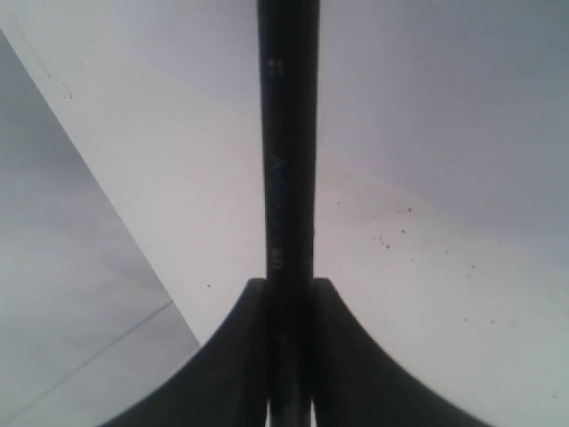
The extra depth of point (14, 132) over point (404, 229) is 186 millimetres.
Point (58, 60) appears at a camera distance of 265 millimetres.
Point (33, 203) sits 331 millimetres from the camera.
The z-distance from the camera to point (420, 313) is 155 millimetres.
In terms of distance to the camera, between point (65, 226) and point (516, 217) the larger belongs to point (65, 226).
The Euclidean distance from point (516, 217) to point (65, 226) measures 321 millimetres.
